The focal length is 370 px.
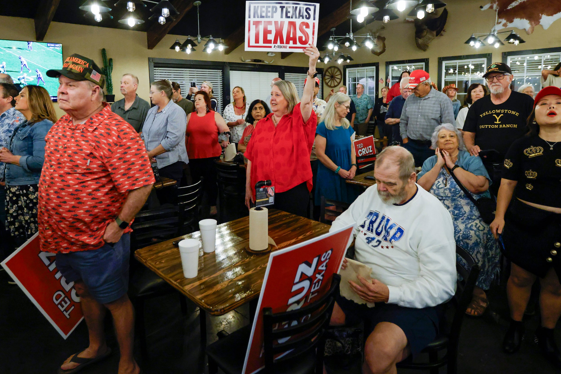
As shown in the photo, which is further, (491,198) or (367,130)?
(367,130)

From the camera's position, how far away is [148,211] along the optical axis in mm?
2472

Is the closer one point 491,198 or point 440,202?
point 440,202

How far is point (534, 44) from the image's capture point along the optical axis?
8.09 metres

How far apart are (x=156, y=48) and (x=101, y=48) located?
1.18 meters

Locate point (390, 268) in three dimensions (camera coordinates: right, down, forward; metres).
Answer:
(0.52, 0.39, 1.77)

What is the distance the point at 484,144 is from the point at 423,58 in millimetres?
7271

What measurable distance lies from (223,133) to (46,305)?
3.28 metres

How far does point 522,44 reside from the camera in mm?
8256

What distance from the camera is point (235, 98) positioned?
17.8 ft

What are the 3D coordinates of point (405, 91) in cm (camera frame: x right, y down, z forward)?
(184, -140, 549)

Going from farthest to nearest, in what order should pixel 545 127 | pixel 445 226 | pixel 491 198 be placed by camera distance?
pixel 491 198 → pixel 545 127 → pixel 445 226

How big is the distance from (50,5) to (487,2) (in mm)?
8843

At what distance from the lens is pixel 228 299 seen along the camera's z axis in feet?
4.60

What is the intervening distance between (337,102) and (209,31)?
6.21 metres

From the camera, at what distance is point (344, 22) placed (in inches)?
382

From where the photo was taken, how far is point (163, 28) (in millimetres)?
7343

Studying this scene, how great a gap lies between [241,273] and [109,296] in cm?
72

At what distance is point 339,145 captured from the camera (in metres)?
3.47

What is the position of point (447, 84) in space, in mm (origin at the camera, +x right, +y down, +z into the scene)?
(4214, -2596, 9444)

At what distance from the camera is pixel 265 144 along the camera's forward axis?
267 centimetres

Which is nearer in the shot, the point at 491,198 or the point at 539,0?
the point at 491,198

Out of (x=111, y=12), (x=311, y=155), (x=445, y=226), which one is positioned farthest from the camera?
(x=111, y=12)
